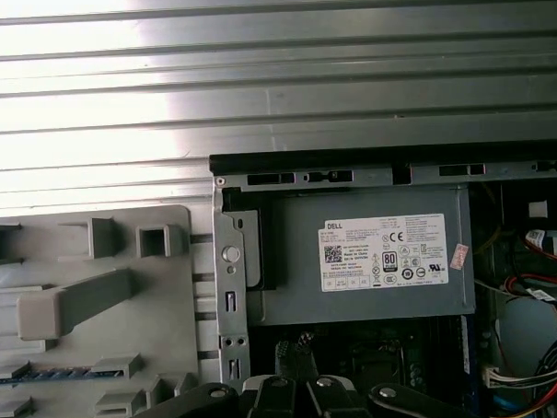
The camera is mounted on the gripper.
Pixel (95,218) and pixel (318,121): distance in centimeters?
23.9 centimetres.
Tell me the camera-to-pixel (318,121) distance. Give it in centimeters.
38.2 centimetres.
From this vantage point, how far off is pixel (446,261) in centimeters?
22.1 centimetres.
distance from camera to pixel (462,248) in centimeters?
22.2 centimetres.
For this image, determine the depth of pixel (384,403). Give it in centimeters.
9.0 centimetres.
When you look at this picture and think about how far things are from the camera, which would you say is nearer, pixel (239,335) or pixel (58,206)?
Pixel (239,335).
